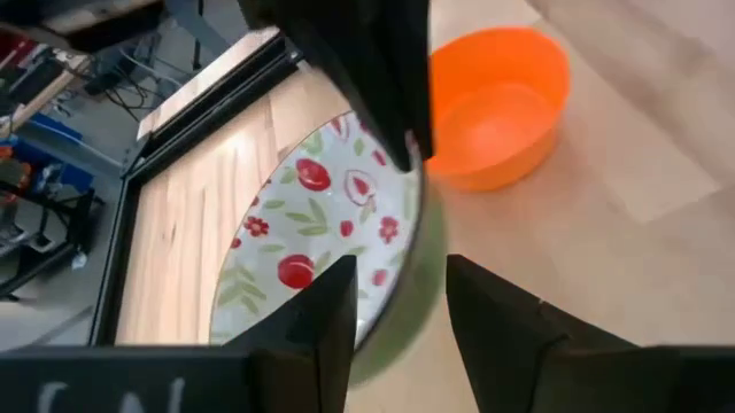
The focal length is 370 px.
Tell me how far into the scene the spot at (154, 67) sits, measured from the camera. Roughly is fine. 233 centimeters
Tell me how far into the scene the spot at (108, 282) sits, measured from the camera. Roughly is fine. 43 centimeters
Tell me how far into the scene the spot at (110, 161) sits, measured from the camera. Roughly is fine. 240 centimeters
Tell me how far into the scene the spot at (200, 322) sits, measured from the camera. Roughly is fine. 34 centimeters
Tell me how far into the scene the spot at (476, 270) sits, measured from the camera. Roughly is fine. 9 centimeters
